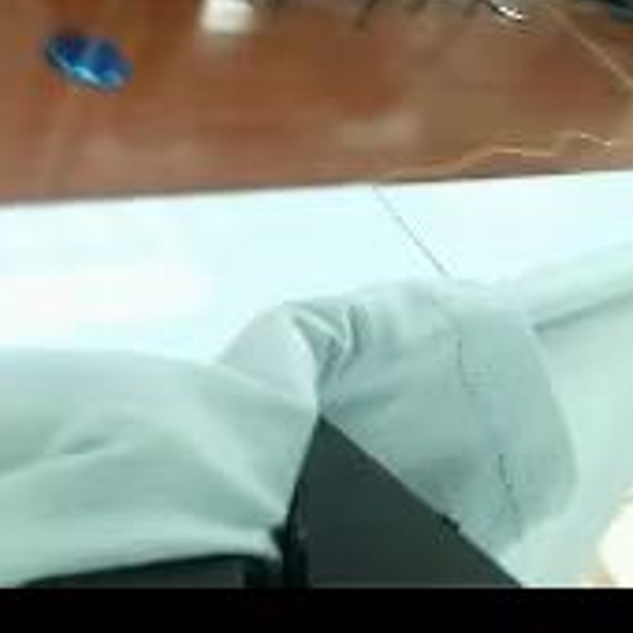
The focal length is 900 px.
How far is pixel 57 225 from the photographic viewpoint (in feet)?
2.567

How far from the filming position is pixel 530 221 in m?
1.239

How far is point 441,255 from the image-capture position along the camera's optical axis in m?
1.064

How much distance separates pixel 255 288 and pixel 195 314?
8.4 centimetres

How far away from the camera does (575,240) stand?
126.7 cm

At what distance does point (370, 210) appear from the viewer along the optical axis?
1.049 m

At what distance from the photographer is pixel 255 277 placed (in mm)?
863

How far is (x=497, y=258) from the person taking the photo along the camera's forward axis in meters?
1.125

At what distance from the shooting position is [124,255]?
0.797 metres

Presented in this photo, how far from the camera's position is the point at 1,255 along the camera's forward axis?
726 mm

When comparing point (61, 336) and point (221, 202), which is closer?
point (61, 336)

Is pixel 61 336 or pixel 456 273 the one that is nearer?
pixel 61 336

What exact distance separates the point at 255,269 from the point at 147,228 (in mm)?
111

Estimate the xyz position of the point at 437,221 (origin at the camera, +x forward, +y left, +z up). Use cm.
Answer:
(111.3, -15.0, 11.8)

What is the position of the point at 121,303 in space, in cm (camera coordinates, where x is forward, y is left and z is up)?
(75.1, 16.5, 1.1)

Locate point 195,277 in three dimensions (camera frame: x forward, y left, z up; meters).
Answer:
(0.821, 0.111, 0.036)

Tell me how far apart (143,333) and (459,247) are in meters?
0.489

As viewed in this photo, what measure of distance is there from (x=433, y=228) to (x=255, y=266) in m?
0.306

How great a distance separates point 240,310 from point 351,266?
0.180 m

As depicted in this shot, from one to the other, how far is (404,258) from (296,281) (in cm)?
17.4
